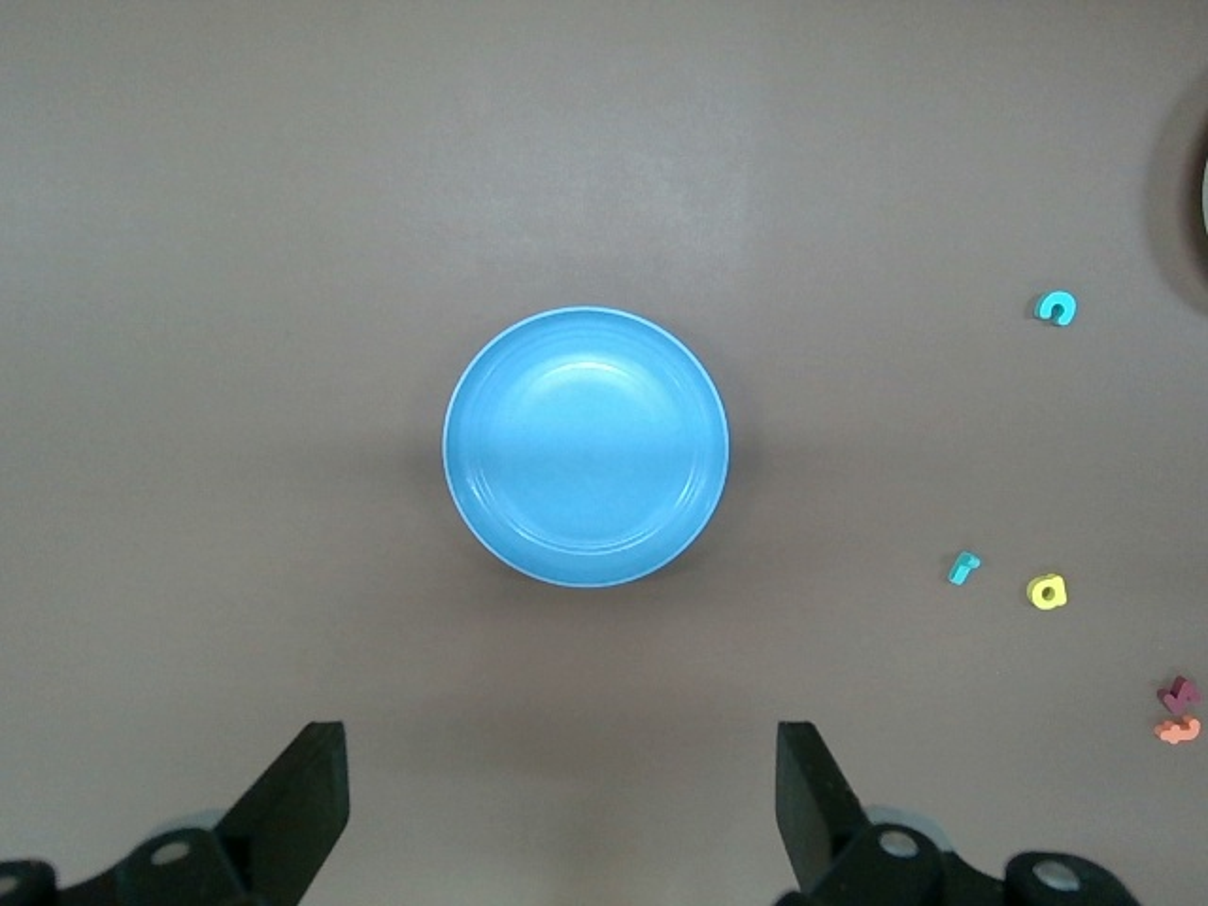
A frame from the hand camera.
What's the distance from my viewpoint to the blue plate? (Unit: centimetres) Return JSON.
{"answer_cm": 52.4}

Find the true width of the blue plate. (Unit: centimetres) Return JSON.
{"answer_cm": 20.0}

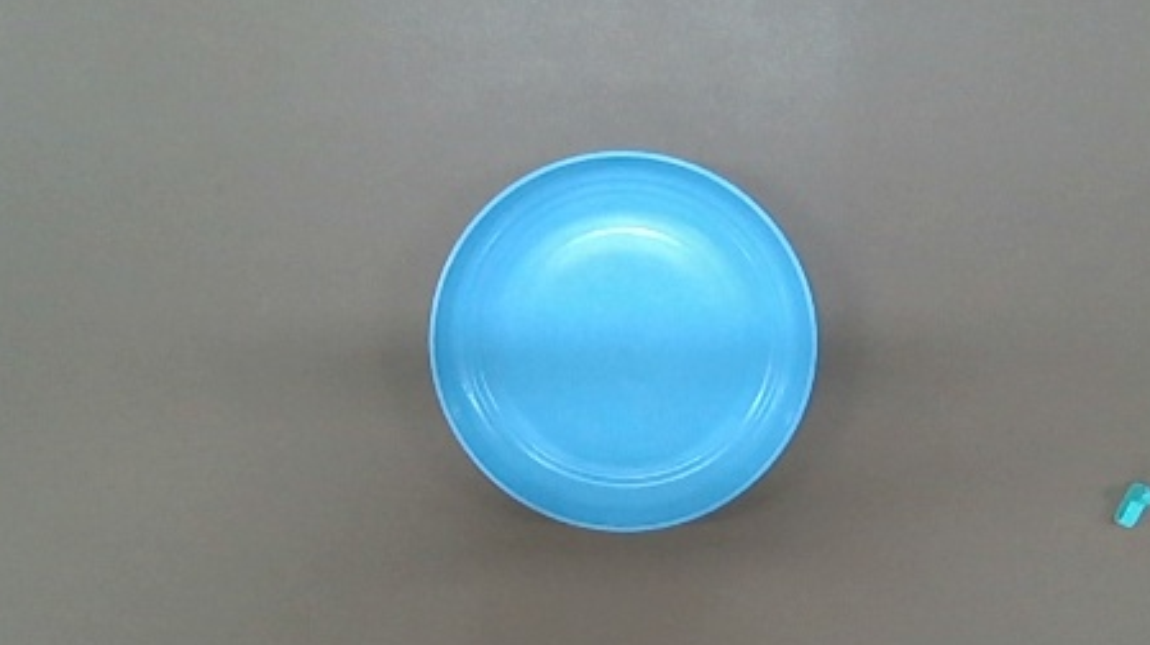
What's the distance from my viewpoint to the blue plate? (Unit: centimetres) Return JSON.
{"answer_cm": 52.5}

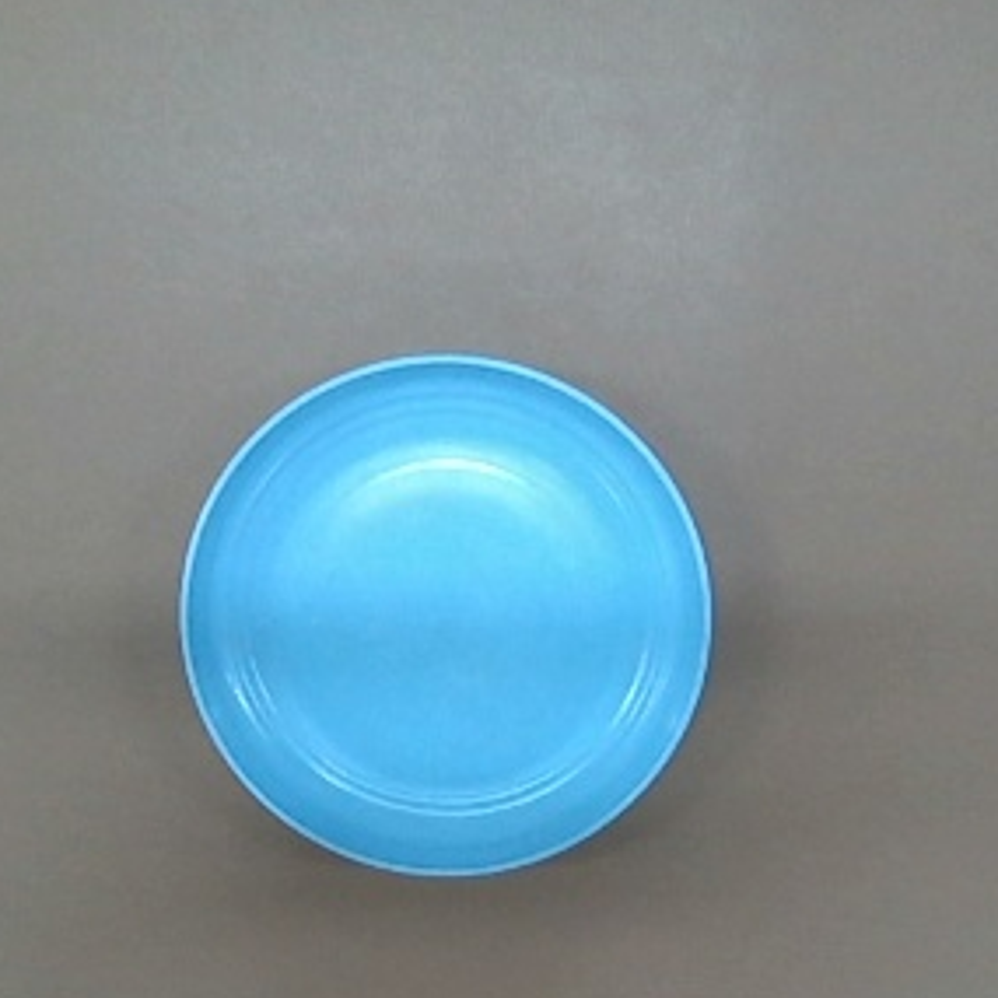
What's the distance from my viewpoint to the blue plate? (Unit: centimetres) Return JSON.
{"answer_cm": 52.4}

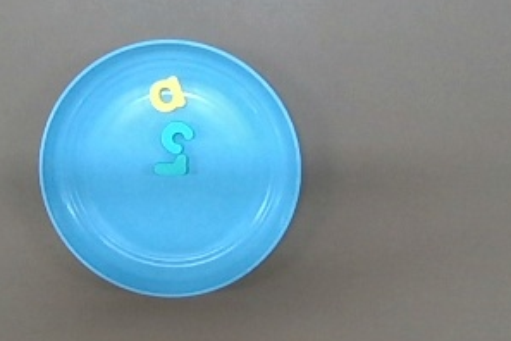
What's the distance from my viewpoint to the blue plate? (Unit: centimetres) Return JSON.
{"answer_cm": 53.1}

